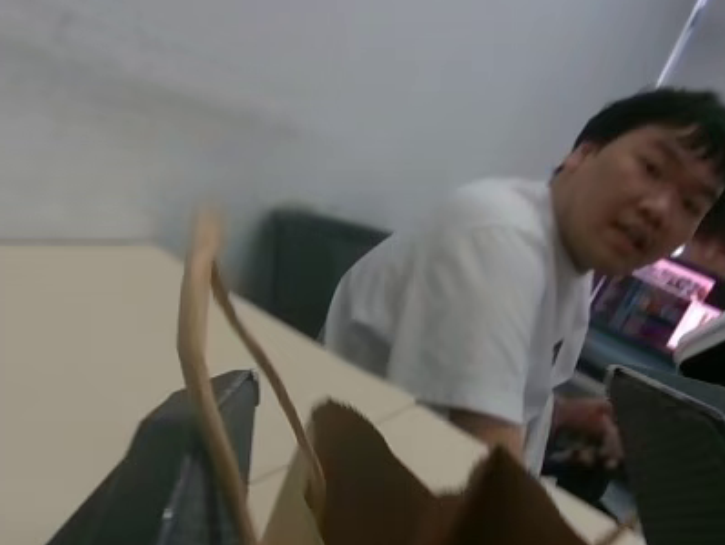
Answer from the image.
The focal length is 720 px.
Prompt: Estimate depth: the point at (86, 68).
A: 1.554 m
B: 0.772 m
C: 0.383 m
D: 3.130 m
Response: B

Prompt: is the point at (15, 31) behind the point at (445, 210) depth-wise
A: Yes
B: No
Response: B

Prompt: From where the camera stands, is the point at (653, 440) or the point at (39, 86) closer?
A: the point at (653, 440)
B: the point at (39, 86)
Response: A

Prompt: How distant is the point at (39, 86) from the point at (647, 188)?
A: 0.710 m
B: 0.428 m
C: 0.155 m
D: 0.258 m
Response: A

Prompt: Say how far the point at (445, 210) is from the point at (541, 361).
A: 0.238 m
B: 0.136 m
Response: A

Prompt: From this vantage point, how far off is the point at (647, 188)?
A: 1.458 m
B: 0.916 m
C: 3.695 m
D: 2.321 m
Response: B

